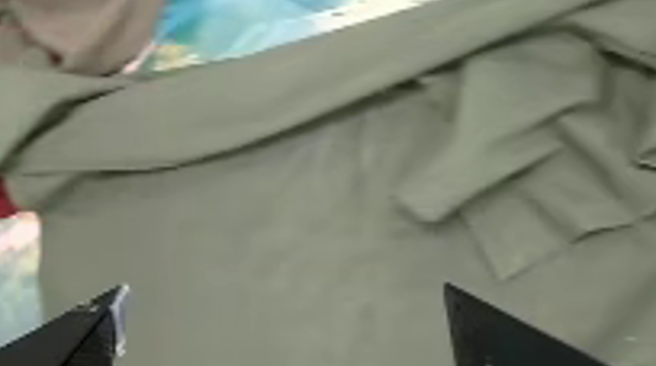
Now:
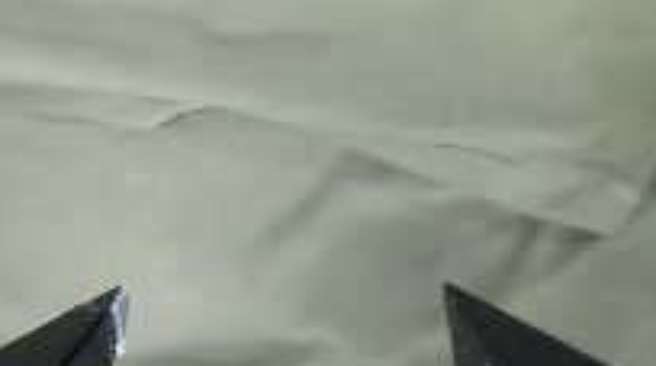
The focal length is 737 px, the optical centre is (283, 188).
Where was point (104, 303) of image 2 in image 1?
on the gripper
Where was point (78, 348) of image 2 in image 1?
on the gripper
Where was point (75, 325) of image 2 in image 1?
on the gripper
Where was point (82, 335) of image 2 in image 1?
on the gripper
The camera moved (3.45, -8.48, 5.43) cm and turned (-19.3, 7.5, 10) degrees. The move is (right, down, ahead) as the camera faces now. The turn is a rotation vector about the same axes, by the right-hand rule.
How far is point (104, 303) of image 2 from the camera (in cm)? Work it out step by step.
Match in image 1: it moves with the camera, so can't triangulate
Estimated depth ≈ 18.1 cm
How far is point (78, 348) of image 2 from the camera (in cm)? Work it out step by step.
Match in image 1: it moves with the camera, so can't triangulate
Estimated depth ≈ 16.1 cm
